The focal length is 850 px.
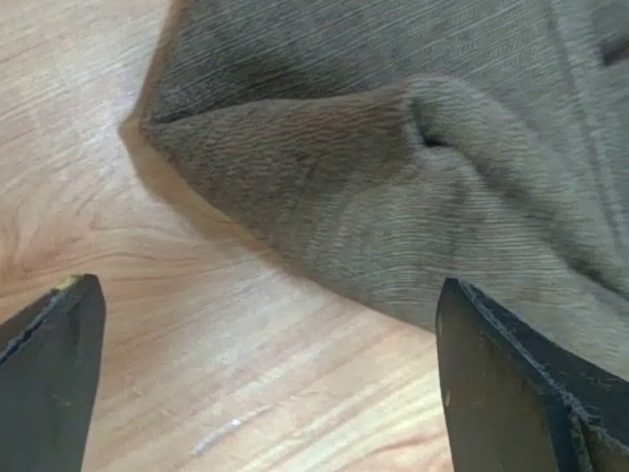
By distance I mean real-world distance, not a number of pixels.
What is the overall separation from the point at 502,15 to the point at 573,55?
2.5 centimetres

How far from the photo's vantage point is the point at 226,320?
18.6 centimetres

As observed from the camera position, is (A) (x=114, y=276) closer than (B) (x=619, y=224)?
Yes

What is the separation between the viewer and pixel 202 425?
0.611 ft

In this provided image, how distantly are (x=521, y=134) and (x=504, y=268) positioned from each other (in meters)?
0.033

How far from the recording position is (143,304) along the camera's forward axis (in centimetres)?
17.6

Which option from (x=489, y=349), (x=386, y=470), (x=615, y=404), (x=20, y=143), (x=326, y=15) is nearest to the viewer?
(x=615, y=404)

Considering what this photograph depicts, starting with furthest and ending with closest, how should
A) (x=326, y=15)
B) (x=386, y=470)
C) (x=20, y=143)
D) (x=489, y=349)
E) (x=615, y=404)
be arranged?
(x=386, y=470)
(x=326, y=15)
(x=20, y=143)
(x=489, y=349)
(x=615, y=404)

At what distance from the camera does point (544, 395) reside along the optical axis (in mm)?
96

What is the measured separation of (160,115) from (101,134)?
0.013 metres

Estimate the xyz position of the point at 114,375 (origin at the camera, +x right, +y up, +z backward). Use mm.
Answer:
(-41, -28, -175)

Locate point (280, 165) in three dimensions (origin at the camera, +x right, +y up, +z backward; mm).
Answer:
(-7, 15, -173)

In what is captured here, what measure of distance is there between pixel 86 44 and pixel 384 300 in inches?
3.38

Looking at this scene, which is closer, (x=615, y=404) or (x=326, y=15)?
(x=615, y=404)

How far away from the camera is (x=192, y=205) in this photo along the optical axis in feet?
0.586

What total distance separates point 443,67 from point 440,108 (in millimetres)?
22

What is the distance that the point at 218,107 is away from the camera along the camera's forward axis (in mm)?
175

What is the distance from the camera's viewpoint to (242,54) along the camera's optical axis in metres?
0.179

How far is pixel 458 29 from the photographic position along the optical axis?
20.7 centimetres

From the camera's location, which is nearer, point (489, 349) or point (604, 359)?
point (489, 349)

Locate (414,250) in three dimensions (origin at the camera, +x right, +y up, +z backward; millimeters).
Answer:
(22, -3, -190)

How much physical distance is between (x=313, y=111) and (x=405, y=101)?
0.019 m

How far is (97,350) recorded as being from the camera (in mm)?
145
